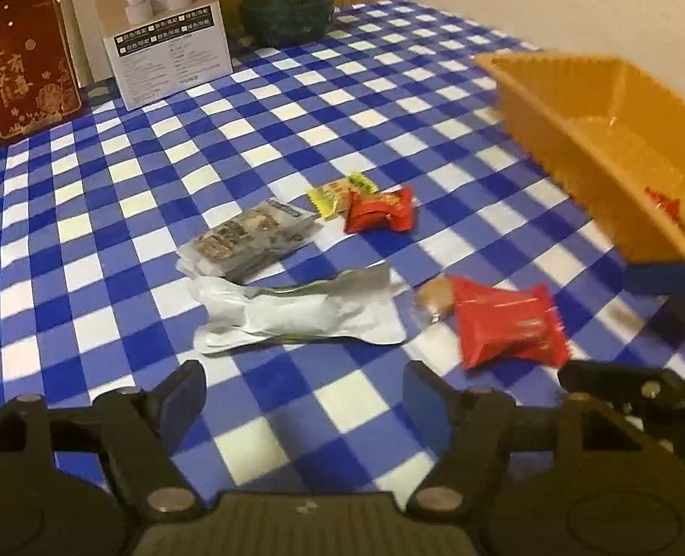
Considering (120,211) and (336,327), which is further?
(120,211)

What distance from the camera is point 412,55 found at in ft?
1.673

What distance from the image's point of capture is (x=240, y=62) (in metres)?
0.505

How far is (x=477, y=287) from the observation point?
23.5 cm

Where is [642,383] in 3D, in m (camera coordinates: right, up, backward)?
(0.109, -0.039, -0.137)

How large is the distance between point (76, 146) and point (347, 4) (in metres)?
0.501

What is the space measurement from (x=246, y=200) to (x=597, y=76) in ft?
1.233

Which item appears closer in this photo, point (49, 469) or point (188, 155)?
point (49, 469)

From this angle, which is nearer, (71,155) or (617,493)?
(617,493)

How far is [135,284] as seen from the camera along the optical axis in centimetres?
27.2

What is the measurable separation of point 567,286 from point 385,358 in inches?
5.01

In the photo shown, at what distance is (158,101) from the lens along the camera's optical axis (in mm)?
454

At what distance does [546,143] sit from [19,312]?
1.326 feet

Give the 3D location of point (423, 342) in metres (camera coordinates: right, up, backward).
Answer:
(0.044, -0.035, -0.244)

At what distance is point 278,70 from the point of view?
0.485m

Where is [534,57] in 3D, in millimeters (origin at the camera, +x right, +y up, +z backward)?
(182, 201, -363)

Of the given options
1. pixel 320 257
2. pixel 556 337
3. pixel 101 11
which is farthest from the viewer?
pixel 101 11

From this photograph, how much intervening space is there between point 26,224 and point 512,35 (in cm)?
66.4

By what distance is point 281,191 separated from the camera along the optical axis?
1.095 feet

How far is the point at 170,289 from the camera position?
27.0cm

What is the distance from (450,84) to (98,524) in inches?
19.60

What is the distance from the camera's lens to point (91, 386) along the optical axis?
0.220 meters

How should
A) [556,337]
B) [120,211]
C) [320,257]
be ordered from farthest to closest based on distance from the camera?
[120,211]
[320,257]
[556,337]
